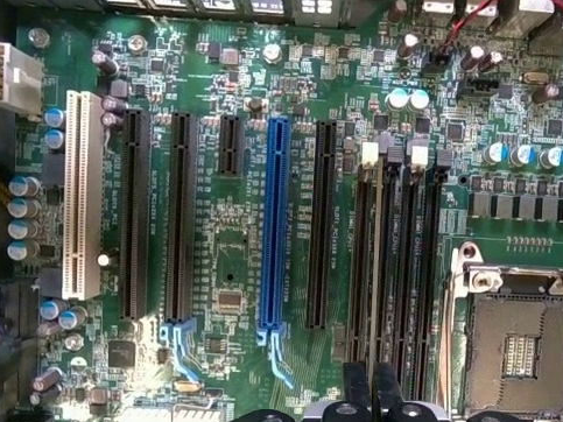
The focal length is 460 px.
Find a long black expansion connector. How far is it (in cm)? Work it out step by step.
Position in the image: (323, 201)
Edges: (316, 328), (327, 121)
Apparent size = √((327 − 316)² + (328 − 121)²) = 207 px
Actual size ≈ 8.8 cm
Distance from the camera = focal length × actual size / apparent size = 460 × 8.8 / 207 = 19.6 cm
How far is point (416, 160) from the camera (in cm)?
18.5
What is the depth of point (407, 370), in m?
0.21
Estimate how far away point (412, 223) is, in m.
0.20
